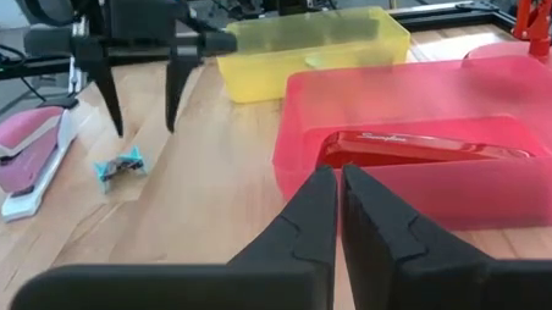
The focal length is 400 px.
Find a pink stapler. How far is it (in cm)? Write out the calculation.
Pixel: (31, 139)
Edge pixels: (10, 118), (47, 185)
Size in pixels = √((47 − 10)² + (185 − 118)²) = 77 px
Real size ≈ 7.5 cm
Depth = focal length × real size / size in pixels = 400 × 7.5 / 77 = 39.0 cm
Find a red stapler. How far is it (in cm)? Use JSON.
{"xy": [365, 148], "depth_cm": 30.9}
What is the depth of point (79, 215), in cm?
36.0
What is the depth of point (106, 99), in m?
0.37
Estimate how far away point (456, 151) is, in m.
0.30
